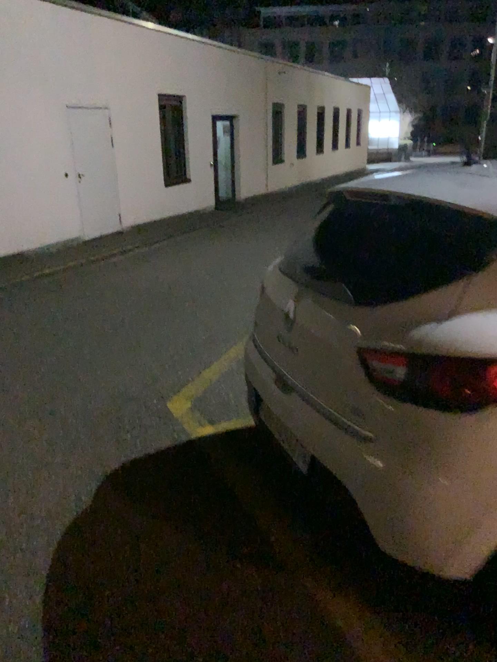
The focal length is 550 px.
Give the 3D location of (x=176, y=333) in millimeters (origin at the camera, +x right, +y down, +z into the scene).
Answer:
(-631, 87, 4863)

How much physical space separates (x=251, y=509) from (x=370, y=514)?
0.96 m

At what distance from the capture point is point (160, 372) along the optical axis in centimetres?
401

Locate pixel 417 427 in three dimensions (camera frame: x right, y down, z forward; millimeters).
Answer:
(444, 270, 1445)

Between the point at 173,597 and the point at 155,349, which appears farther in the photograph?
the point at 155,349

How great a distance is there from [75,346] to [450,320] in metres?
3.80

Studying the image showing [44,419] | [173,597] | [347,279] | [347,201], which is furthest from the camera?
[44,419]

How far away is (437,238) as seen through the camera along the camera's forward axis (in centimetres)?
164

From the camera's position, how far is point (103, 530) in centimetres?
232

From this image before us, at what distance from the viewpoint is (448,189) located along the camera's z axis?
1861 millimetres

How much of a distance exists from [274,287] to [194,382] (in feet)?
5.61

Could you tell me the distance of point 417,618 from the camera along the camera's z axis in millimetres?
1803

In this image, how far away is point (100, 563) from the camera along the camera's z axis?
2.13m

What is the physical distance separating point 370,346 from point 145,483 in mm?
1537

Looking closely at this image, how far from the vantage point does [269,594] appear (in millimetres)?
1934

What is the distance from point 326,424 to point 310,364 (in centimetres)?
21

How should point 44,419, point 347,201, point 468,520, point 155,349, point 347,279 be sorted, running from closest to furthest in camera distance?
point 468,520
point 347,279
point 347,201
point 44,419
point 155,349

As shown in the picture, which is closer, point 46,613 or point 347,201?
point 46,613

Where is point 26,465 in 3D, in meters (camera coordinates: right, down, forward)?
(-1.15, 0.74, 2.86)

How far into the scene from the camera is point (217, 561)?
2117mm

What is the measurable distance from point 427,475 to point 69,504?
5.71 ft

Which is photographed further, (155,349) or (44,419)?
(155,349)

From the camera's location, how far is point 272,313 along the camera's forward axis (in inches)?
89.4
